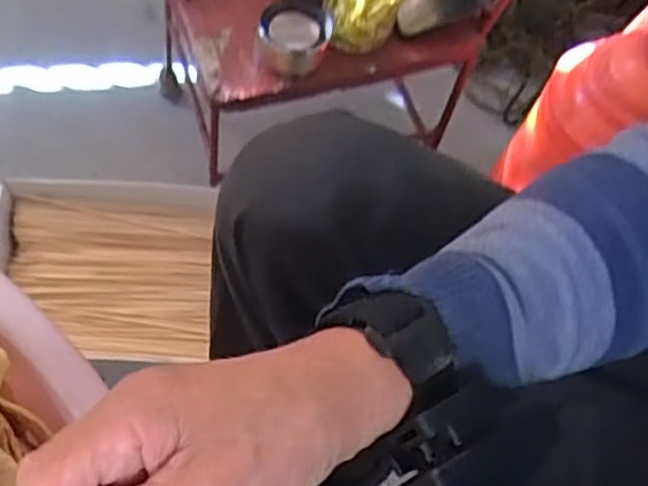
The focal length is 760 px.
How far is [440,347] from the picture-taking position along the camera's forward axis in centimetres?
29.0

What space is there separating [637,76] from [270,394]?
0.542 metres

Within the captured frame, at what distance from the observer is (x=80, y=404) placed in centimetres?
33.5

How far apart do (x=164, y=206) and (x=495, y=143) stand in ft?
1.568

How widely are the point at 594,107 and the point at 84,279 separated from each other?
491 millimetres

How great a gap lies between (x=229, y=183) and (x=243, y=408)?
191 mm

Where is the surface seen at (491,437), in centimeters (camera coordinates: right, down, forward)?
(5.7, 6.9, 28.1)

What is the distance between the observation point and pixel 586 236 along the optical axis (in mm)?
342

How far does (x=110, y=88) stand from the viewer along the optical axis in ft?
3.419

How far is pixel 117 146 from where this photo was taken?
3.193 ft

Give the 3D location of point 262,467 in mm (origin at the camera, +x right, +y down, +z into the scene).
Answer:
(-20, 73, 242)

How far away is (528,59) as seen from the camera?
3.830ft

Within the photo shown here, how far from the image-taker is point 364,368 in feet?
0.893

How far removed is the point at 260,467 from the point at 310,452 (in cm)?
2.0

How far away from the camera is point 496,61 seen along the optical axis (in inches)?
46.30

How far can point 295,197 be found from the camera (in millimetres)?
394

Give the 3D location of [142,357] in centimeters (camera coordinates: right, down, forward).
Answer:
(-17.7, 11.1, 71.9)
